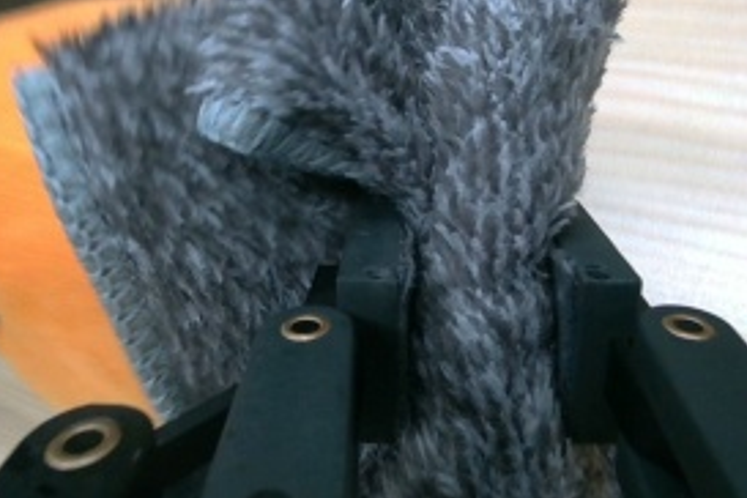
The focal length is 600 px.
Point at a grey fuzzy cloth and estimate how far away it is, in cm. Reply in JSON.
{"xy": [384, 61], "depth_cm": 8.9}
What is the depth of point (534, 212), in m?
0.081
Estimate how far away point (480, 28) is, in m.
0.084
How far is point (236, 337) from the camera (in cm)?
9.7
